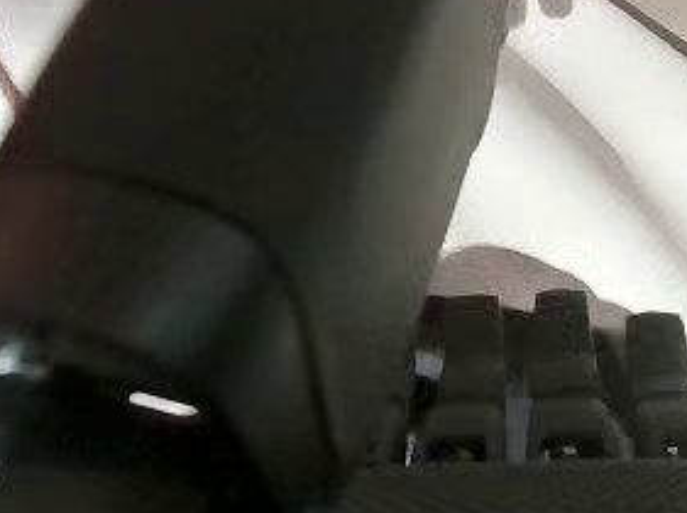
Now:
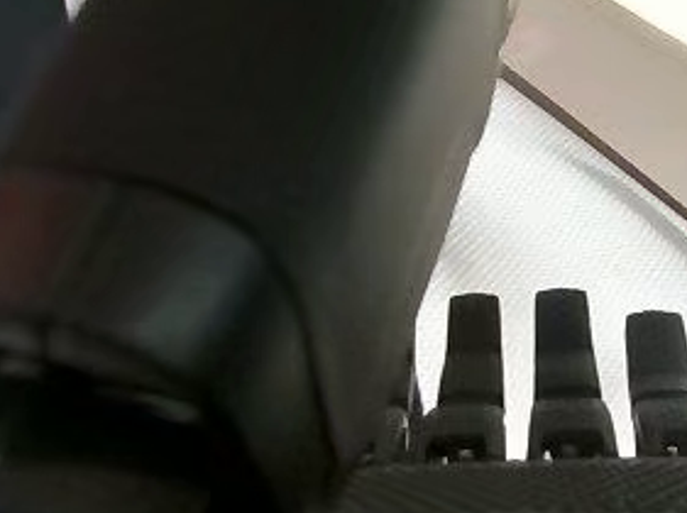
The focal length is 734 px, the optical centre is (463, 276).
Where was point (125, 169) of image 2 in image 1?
on the gripper
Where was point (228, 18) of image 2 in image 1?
on the gripper
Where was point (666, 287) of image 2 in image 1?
out of view
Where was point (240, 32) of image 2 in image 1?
on the gripper
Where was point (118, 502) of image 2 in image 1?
on the gripper
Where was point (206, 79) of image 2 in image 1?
on the gripper
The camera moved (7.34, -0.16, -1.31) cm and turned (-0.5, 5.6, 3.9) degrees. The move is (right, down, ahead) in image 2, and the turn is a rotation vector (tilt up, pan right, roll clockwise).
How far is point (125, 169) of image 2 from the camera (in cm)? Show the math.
Same point in image 1: it moves with the camera, so can't triangulate
Depth ≈ 5.3 cm
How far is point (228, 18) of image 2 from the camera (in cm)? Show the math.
Same point in image 1: it moves with the camera, so can't triangulate
Depth ≈ 5.9 cm
